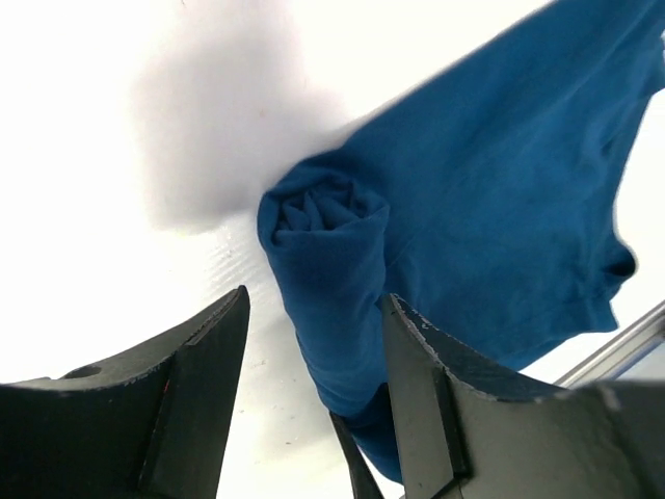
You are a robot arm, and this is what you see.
Given the surface at (231, 53) and the surface at (473, 263), return the one closer to the camera.
The surface at (231, 53)

Estimate the camera's range to the surface at (361, 336). In inches, please. No need to be exact.
Roughly 8 inches

Am I right that the surface at (508, 283) is closer to the camera than the surface at (663, 342), or not?
Yes

I'm wondering how far the surface at (361, 336) is from the surface at (248, 16). In inches, please. No need to be exact.
Roughly 5 inches

The surface at (177, 231) is how far from the camera (inches)? No need to be exact.
Roughly 7 inches

How far is the surface at (248, 16) from where the picture was taken (inches)? No need to be exact.
Roughly 6 inches

The surface at (177, 231) is how far from the surface at (473, 263) (inches)? No need to be exact.
Roughly 7 inches

need distance the surface at (508, 283) to the surface at (663, 342)
In inches, please. No need to be exact.
Roughly 13 inches

